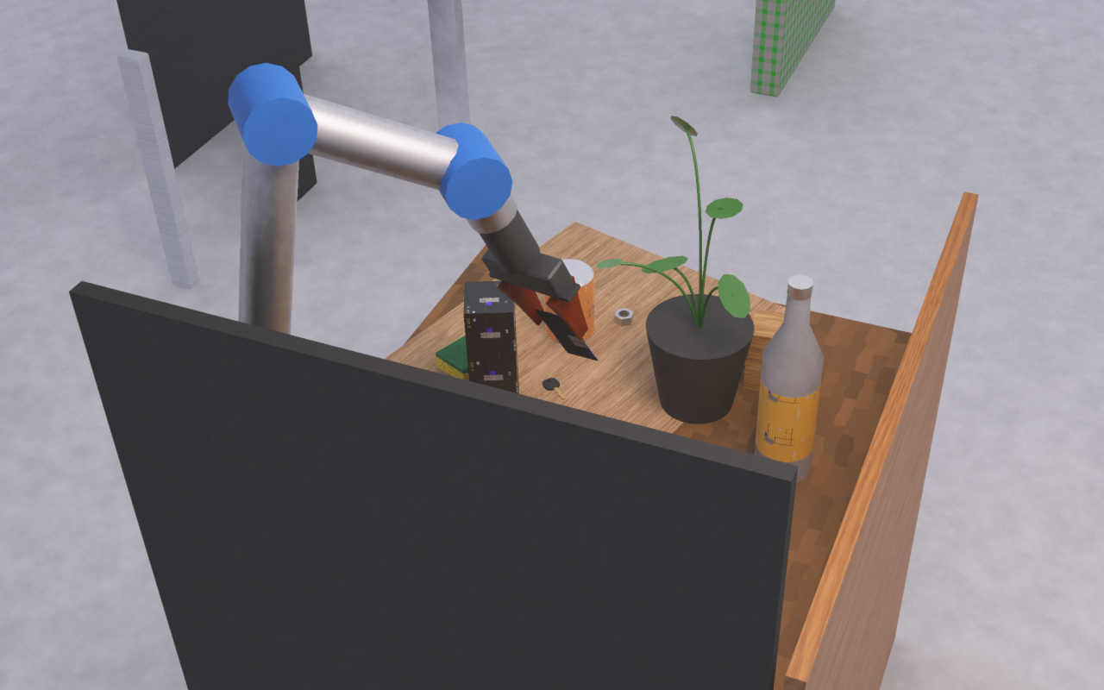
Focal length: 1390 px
Operator: What distance is the point at (530, 596) from the camera at?
Robot: Seen from the camera, the point at (530, 596) lies at a depth of 1.36 m.
Operator: Measure the straight-line distance from the bottle at (791, 385) to the nut at (624, 316).
Robot: distance from the bottle at (791, 385) to the nut at (624, 316) is roughly 0.45 m
Operator: Need depth of the bottle at (791, 385) from the camera.
Robot: In camera coordinates, the bottle at (791, 385) has a depth of 1.73 m.
Operator: distance camera the nut at (624, 316)
Robot: The range from the camera to the nut at (624, 316) is 2.13 m.
Operator: Estimate the distance that separates the box at (491, 336) and the point at (369, 15).
Robot: The distance separating the box at (491, 336) and the point at (369, 15) is roughly 3.02 m.
Operator: Can you tell how far the key at (553, 385) is from the camera?
Robot: The estimated depth of the key at (553, 385) from the camera is 2.00 m.
Operator: Along the optical axis, what's the offset from the point at (887, 605) to the point at (599, 188)?
Robot: From the viewpoint, the point at (599, 188) is farther than the point at (887, 605) by approximately 1.61 m.
